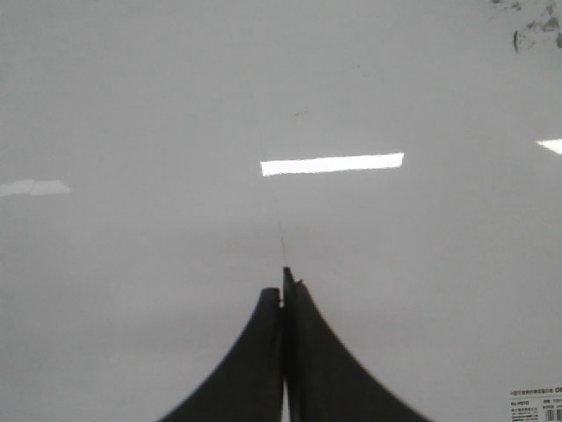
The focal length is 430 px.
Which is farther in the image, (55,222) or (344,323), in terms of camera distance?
(55,222)

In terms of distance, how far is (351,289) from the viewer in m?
0.30

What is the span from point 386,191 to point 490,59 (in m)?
0.12

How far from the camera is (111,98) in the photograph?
0.33m

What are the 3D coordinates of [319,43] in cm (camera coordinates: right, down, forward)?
(3.0, -11.6, 32.2)

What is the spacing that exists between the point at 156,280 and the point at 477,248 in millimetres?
225

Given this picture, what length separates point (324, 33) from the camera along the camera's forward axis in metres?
0.32

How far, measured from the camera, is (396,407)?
0.06 m

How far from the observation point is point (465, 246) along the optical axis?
0.30 meters

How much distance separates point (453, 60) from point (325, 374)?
29.8 centimetres

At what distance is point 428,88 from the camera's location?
0.31m

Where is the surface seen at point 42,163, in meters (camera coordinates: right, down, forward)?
(-0.179, -0.028, 0.330)

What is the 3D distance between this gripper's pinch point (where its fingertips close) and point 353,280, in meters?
0.19

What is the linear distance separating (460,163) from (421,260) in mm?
73

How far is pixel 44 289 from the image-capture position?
32.0cm

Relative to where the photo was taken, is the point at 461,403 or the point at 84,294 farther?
the point at 84,294

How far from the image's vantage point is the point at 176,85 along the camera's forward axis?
32.5 centimetres

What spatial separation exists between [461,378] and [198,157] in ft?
0.77

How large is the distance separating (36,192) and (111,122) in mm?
78

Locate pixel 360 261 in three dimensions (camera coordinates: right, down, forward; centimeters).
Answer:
(5.7, 4.2, 30.0)

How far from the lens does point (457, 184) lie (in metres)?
0.30

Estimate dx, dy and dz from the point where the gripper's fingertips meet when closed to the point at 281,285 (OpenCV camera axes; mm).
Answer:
(-1, 27, 187)

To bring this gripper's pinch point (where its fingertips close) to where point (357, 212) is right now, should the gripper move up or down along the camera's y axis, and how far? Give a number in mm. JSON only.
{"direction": "up", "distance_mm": 24}

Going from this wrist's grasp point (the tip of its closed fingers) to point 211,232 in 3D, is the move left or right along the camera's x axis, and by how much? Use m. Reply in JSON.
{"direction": "left", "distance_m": 0.051}
